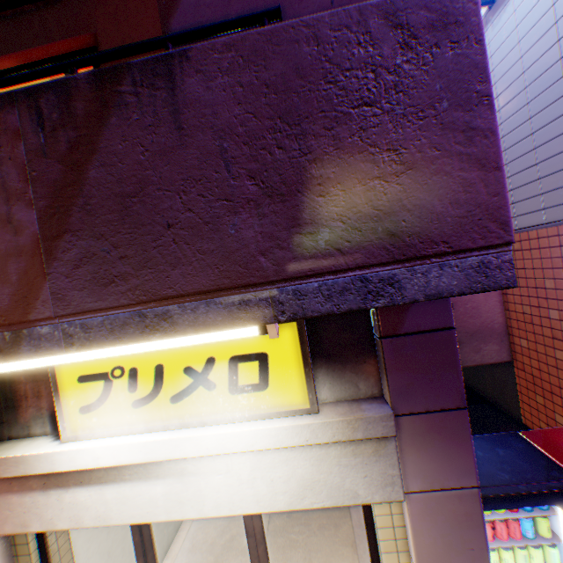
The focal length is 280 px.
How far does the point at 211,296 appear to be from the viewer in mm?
1246

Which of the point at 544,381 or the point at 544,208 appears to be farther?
the point at 544,381

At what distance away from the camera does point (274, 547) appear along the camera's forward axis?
15.2 feet

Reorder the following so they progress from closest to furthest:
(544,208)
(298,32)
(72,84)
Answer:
(298,32)
(72,84)
(544,208)

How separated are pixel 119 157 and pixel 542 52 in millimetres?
6939

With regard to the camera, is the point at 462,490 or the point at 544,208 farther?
the point at 544,208

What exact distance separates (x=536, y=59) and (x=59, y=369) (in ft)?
26.4

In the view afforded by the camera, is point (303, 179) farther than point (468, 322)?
No

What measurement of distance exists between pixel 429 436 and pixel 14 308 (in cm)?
266

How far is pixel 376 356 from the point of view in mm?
2246

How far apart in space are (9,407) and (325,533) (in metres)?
4.96

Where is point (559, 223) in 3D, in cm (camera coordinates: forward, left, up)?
(489, -484, 102)

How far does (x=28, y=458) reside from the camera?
2248mm

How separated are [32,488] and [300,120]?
11.2 ft

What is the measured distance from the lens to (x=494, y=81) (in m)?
5.80

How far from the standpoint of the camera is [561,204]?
188 inches

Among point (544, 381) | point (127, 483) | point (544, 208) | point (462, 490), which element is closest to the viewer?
point (462, 490)

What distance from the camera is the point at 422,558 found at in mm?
2104

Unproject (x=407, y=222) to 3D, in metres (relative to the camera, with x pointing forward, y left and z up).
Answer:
(1.14, -0.51, 0.24)

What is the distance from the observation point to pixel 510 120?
18.3 ft

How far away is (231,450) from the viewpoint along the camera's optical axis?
209 cm

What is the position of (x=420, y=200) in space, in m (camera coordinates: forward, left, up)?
(1.14, -0.56, 0.33)

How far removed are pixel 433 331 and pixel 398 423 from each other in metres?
0.73
